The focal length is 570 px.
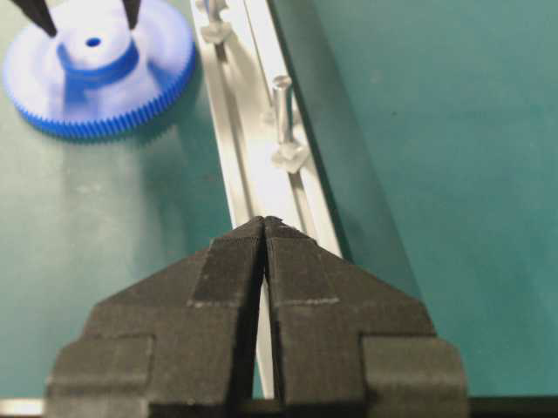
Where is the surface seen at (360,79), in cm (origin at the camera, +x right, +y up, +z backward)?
(6.6, 10.7, -44.2)

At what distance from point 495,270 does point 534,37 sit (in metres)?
0.22

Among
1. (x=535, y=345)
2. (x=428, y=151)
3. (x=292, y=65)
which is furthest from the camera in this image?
(x=292, y=65)

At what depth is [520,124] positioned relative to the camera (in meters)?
0.41

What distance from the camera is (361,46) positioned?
0.46 meters

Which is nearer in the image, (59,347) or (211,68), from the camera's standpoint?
(59,347)

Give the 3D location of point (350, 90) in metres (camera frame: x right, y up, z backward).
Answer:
(0.058, 0.098, -0.437)

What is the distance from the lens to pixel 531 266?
1.155 feet

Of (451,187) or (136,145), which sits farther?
(136,145)

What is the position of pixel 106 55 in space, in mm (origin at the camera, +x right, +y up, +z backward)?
(-129, 124, -434)

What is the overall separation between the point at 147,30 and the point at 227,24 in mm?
74

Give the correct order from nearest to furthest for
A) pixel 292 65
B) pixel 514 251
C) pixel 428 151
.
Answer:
pixel 514 251
pixel 428 151
pixel 292 65

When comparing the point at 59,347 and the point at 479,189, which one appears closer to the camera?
the point at 59,347

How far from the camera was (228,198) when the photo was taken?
37.7 cm

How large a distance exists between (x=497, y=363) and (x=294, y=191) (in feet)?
0.53

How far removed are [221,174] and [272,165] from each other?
4.0cm

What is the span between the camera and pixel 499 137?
406mm

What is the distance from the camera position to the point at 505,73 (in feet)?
1.44

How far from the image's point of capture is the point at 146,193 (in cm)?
39.7

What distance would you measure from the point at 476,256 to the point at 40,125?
32.7 cm

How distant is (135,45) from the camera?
447 millimetres

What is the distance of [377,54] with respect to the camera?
456 millimetres

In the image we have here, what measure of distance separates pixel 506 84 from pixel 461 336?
21.0cm
